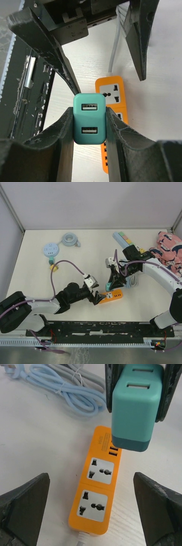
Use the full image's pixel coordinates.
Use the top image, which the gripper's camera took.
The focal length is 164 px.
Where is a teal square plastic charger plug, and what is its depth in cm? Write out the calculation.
Position in the image: (89, 119)
Edge pixels: (89, 93), (89, 144)
Size in the image = 144 - 93 = 51 px
Real size: about 4.0 cm
Depth = focal length * real size / size in the image = 164 * 4.0 / 51 = 12.9 cm
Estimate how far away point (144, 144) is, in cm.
7.0
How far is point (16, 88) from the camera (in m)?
0.364
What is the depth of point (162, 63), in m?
0.294
